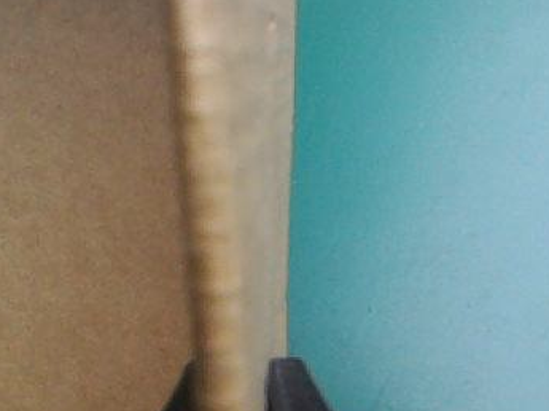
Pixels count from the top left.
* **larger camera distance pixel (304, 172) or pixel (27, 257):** Pixel (304, 172).
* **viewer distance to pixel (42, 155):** 16.5 centimeters.
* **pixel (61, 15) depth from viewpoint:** 15.9 centimeters.
